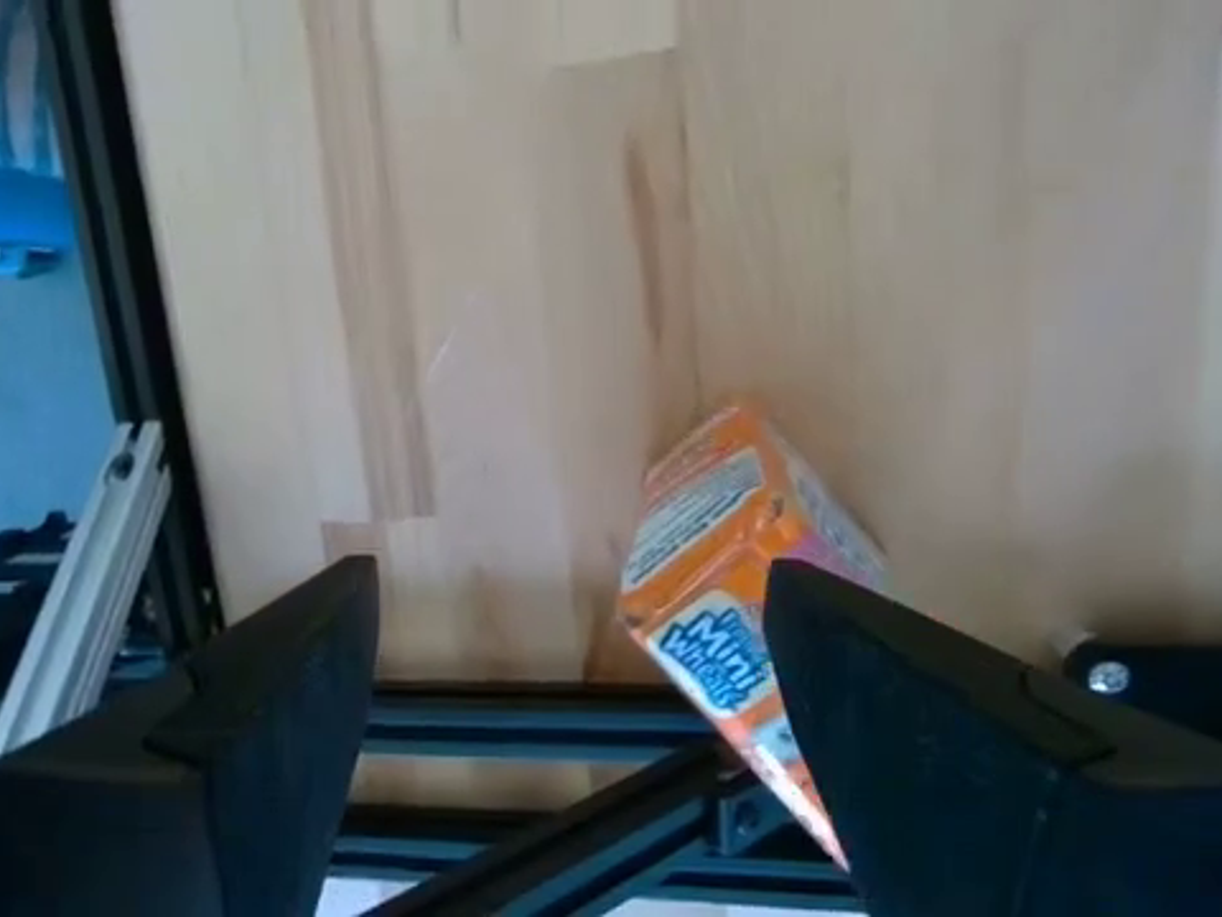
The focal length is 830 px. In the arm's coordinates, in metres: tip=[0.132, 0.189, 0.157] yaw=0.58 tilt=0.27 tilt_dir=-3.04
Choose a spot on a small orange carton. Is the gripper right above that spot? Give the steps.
Small orange carton: at (724, 599)
Going straight down, the gripper lands at: (660, 393)
Gap right in the picture ≈ 0.020 m
Gap up in the picture ≈ -0.018 m
Picture right, in the arm's axes = (cos(yaw), sin(yaw)) = (cos(0.58), sin(0.58)) = (0.836, 0.548)
Picture up, in the arm's axes = (-sin(yaw), cos(yaw)) = (-0.548, 0.836)
Move = gap right × picture right + gap up × picture up = 0.020 × (0.836, 0.548) + (-0.018) × (-0.548, 0.836) = (0.027, -0.004) m
New position = tip + move = (0.132, 0.189) + (0.027, -0.004) = (0.159, 0.185) m
Distance to move = √(0.027² + (-0.004)²) = 0.027 m
Lined up (within 0.02 m)? 0.027 ≥ 0.02, so no
